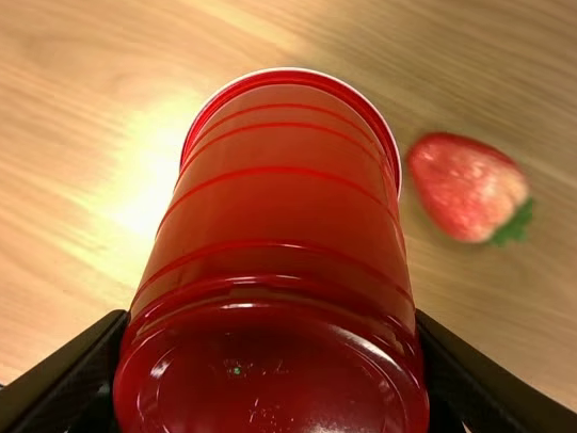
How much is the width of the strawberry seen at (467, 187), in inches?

about 2.4 in

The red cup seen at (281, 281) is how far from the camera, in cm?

about 7.1 cm

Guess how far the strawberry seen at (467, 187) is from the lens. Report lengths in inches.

about 9.6 in

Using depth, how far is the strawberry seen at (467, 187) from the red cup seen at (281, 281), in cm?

about 21.0 cm

